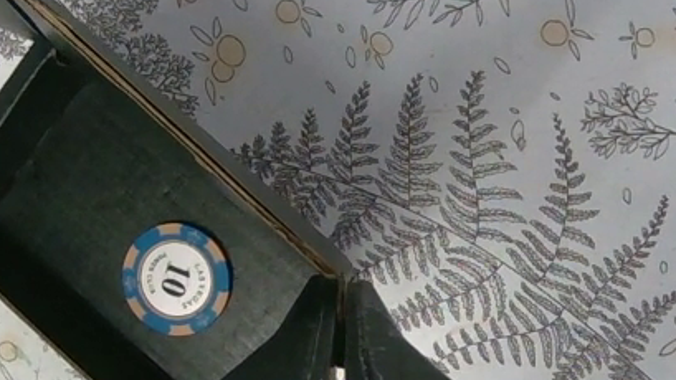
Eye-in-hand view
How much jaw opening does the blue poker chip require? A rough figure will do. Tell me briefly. The blue poker chip: about 4 cm.
